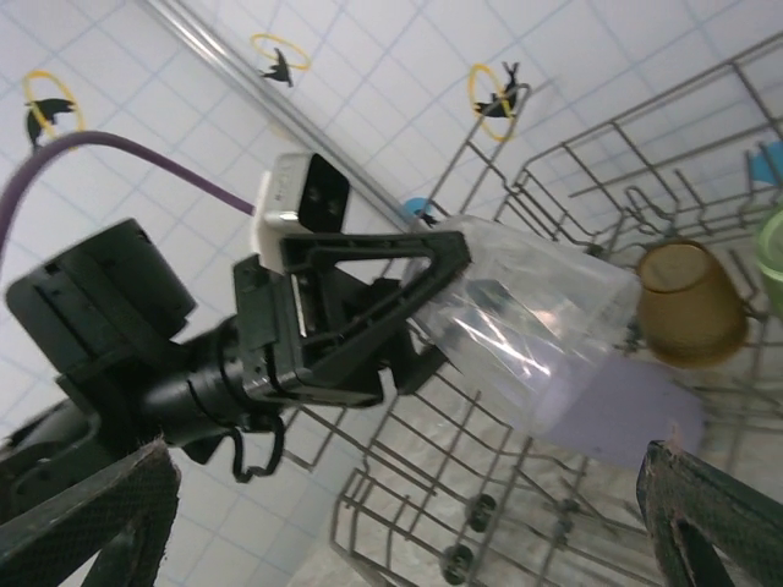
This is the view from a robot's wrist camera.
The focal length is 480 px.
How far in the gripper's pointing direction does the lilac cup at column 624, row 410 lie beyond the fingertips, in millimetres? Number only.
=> 178
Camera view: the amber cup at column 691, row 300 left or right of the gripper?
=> right
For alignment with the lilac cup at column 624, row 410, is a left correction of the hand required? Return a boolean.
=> false
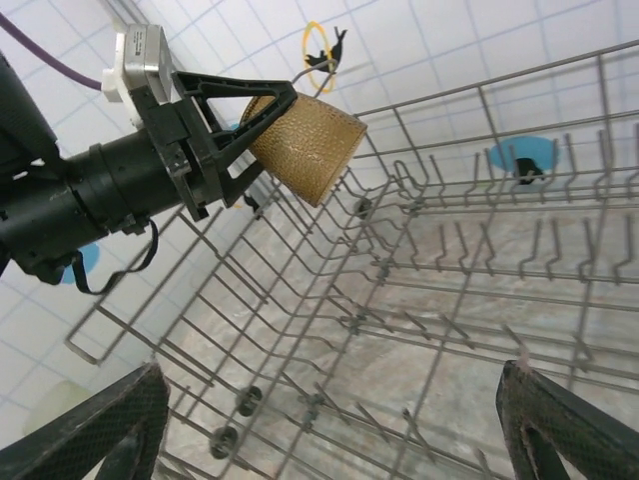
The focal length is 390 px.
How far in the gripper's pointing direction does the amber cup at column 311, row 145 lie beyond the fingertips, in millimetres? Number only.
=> 197
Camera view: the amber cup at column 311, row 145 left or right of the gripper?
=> left
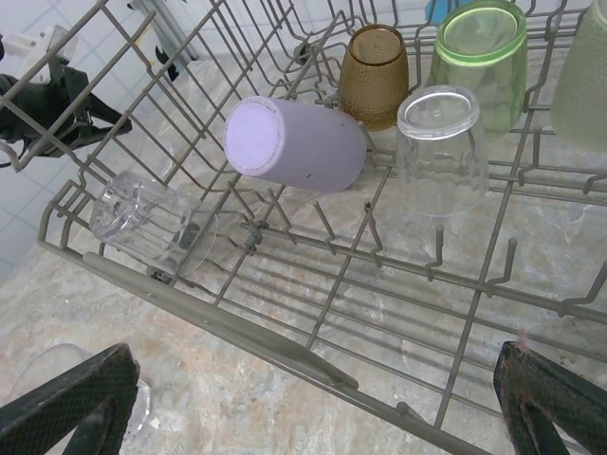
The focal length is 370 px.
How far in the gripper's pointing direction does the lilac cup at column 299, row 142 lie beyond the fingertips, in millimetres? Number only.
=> 213
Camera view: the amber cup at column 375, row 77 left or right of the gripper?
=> right
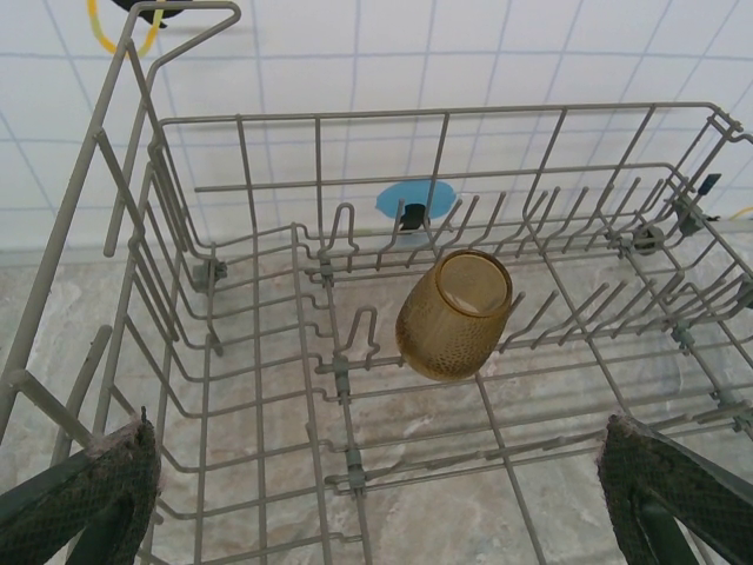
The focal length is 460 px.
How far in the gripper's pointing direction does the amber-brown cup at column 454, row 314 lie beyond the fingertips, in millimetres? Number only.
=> 168
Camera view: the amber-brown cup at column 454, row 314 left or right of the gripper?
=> right
